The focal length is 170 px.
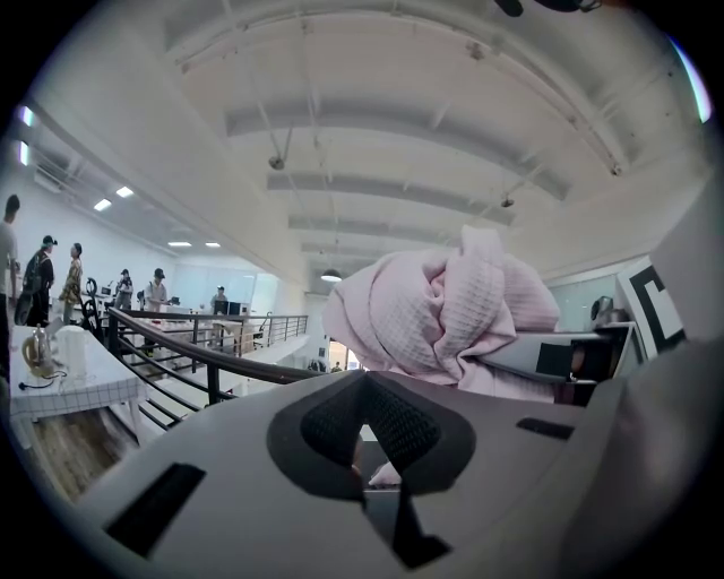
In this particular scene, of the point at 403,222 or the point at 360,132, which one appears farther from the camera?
the point at 403,222

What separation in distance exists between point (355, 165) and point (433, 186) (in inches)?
58.88

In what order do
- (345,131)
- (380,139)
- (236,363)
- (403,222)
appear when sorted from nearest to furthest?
(236,363), (345,131), (380,139), (403,222)

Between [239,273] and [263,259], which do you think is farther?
[239,273]

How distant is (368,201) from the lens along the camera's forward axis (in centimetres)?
356.2

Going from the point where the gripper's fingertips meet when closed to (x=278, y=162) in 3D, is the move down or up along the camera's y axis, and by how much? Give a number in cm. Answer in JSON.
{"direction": "up", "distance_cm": 145.3}

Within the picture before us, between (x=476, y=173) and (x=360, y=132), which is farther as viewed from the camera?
(x=476, y=173)

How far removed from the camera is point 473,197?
2876mm

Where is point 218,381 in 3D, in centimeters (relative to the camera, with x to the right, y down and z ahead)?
(-80.9, 53.4, 70.6)

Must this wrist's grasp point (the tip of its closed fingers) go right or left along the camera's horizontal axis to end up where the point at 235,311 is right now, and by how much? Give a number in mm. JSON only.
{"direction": "left", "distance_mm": 3136}

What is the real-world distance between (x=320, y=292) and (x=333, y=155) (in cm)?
486.1

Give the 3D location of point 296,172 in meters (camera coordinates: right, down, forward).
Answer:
(-1.273, -2.160, 2.764)

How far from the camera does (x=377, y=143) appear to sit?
2.090 meters

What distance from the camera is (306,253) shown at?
225.69 inches

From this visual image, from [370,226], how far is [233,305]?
4.088m

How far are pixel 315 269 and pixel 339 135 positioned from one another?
15.787 feet

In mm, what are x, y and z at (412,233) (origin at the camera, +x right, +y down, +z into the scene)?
(1344, -1473, 4557)

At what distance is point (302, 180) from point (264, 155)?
897mm

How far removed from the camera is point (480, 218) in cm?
341.2

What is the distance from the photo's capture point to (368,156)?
2376 millimetres

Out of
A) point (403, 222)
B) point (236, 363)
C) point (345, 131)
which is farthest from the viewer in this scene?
point (403, 222)

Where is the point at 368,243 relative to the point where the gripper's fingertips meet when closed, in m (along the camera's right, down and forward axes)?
(0.120, -1.400, 5.189)

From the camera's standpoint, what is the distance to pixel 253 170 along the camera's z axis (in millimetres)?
2369

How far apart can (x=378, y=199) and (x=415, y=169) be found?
1.105 meters

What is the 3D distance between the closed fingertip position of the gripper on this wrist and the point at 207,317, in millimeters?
3165

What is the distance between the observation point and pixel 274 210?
352.6 centimetres

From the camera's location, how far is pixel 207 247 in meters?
3.997
